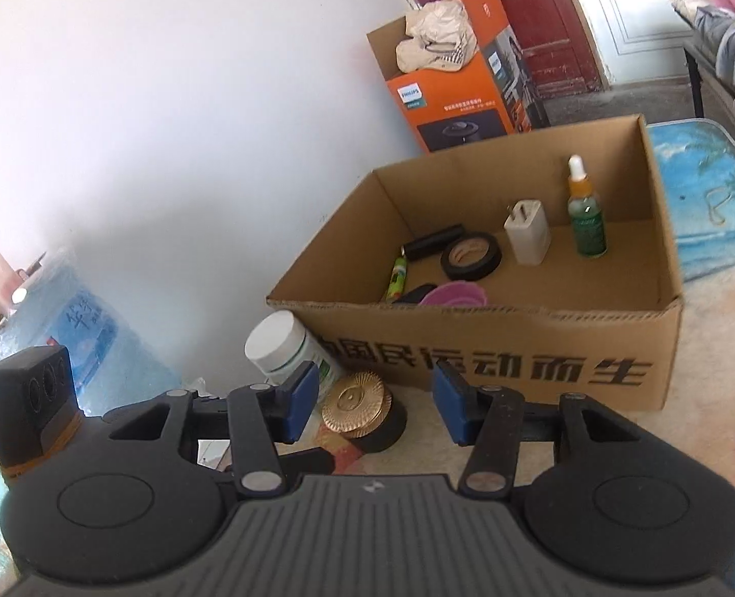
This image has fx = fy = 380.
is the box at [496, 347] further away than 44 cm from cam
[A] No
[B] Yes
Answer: [A] No
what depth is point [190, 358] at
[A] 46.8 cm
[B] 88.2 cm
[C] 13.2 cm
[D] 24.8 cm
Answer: [B] 88.2 cm
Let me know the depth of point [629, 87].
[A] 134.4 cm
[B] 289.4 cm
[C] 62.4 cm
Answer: [A] 134.4 cm
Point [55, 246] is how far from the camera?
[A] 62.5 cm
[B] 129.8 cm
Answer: [A] 62.5 cm
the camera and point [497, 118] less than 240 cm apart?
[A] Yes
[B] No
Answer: [A] Yes
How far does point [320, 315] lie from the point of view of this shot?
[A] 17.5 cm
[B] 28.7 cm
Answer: [B] 28.7 cm
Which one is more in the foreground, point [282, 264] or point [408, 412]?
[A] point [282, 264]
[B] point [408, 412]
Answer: [B] point [408, 412]
